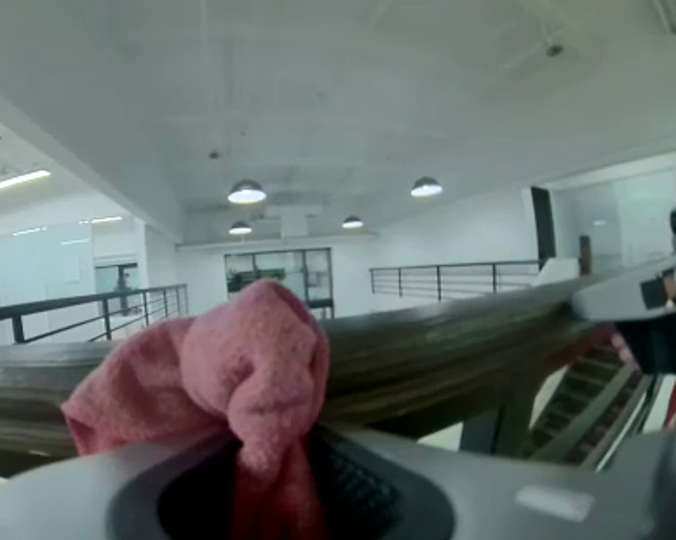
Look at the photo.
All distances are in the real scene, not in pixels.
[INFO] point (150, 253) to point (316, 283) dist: 5.34 m
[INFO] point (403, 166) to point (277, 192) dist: 3.18 m
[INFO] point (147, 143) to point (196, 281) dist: 4.43 m
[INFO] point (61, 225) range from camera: 2.94 m
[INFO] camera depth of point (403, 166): 6.13 m
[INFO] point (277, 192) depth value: 6.68 m
